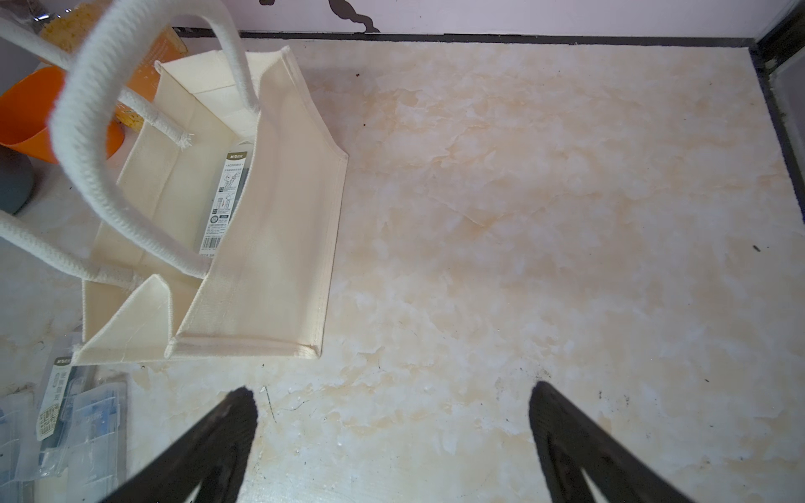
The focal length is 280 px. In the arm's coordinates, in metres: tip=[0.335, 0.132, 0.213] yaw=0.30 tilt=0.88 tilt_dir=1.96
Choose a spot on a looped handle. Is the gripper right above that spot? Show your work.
Looped handle: at (124, 34)
Spot straight below the gripper: (417, 385)
Gap right in the image ~ -0.081 m
Gap up in the image ~ 0.100 m
Image right, in the arm's axes = (cos(yaw), sin(yaw)) = (cos(0.30), sin(0.30)) = (0.955, 0.296)
Image up, in the arm's axes = (-sin(yaw), cos(yaw)) = (-0.296, 0.955)
Move = gap right * image right + gap up * image up = -0.081 * (0.955, 0.296) + 0.100 * (-0.296, 0.955) = (-0.107, 0.072) m
Goal = tip + move = (0.335, 0.132) + (-0.107, 0.072) = (0.228, 0.204) m
Length of the move = sqrt((-0.107)**2 + 0.072**2) = 0.129 m
Lined up (within 0.02 m)? 0.129 >= 0.02, so no
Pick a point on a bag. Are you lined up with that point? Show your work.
Bag: at (241, 302)
Spot straight below the gripper: (417, 385)
Gap right in the image ~ -0.124 m
Gap up in the image ~ 0.053 m
Image right, in the arm's axes = (cos(yaw), sin(yaw)) = (cos(0.30), sin(0.30)) = (0.955, 0.296)
Image up, in the arm's axes = (-sin(yaw), cos(yaw)) = (-0.296, 0.955)
Move = gap right * image right + gap up * image up = -0.124 * (0.955, 0.296) + 0.053 * (-0.296, 0.955) = (-0.134, 0.014) m
Goal = tip + move = (0.335, 0.132) + (-0.134, 0.014) = (0.201, 0.146) m
Length of the move = sqrt((-0.134)**2 + 0.014**2) = 0.135 m
Lined up (within 0.02 m)? 0.135 >= 0.02, so no
